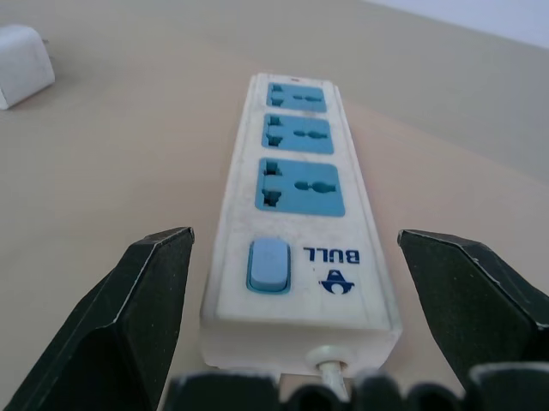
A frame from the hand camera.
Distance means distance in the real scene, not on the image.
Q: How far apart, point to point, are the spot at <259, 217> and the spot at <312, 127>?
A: 3 inches
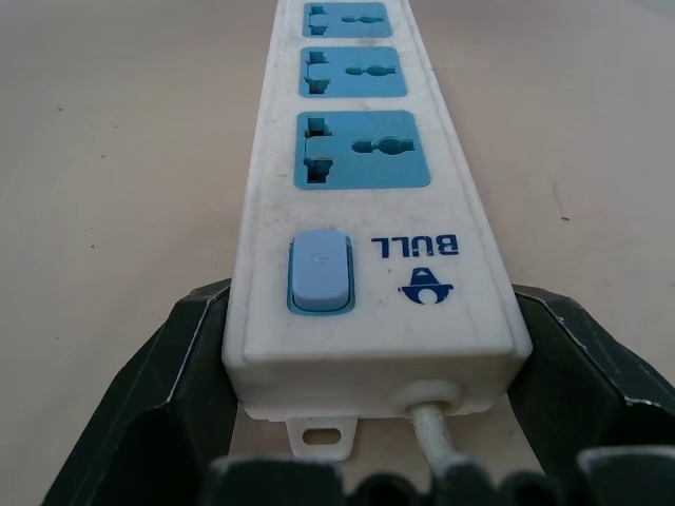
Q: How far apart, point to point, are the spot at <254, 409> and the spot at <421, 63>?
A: 5 inches
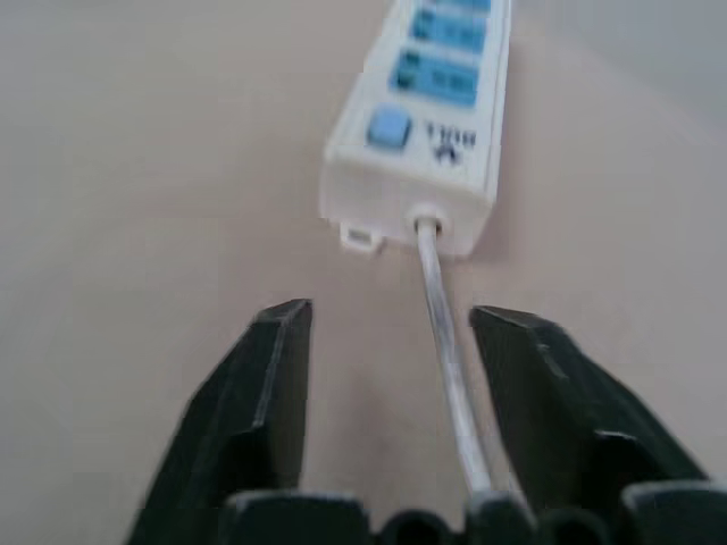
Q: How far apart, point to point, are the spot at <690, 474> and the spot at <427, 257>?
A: 4 inches
